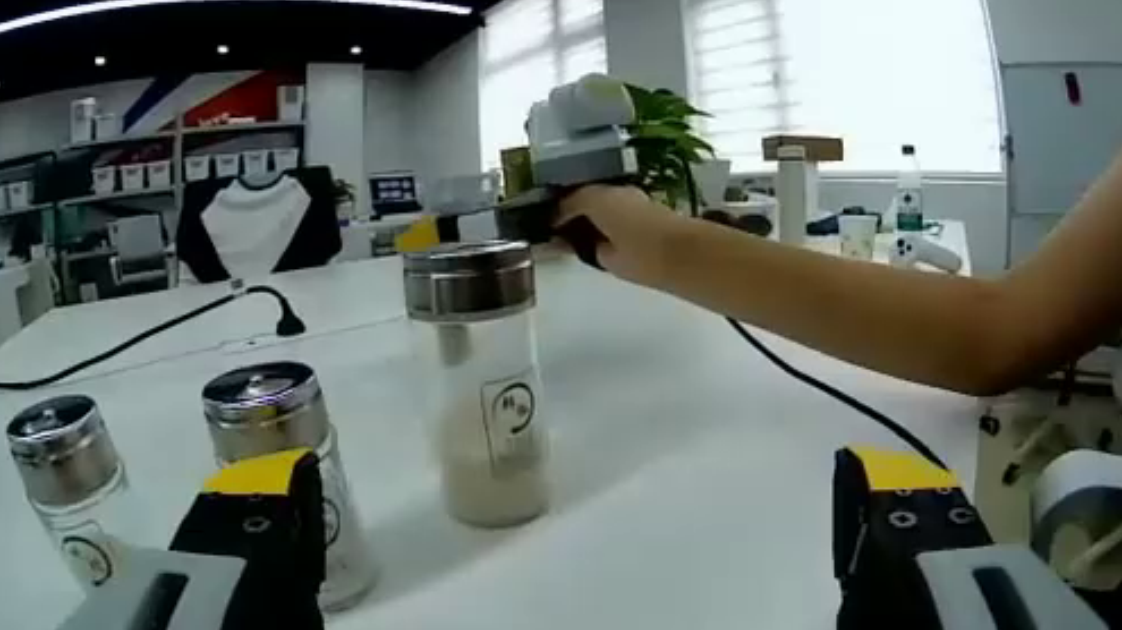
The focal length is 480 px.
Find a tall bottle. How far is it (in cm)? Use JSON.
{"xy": [912, 182], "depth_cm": 85.2}
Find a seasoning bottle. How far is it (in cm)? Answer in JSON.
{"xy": [468, 291], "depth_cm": 17.4}
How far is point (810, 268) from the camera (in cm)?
25.9
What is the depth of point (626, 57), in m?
2.932
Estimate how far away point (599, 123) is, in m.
0.315
